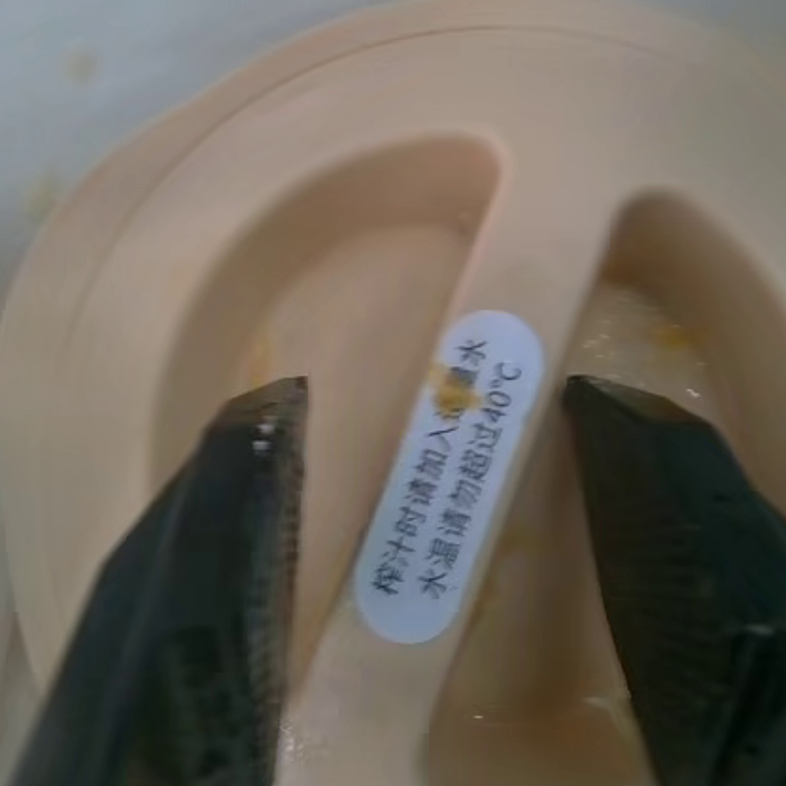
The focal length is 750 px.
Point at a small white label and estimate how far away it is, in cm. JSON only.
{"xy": [446, 482], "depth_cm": 8.4}
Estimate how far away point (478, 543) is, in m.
0.083
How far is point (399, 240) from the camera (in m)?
0.104
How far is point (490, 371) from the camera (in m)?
0.086
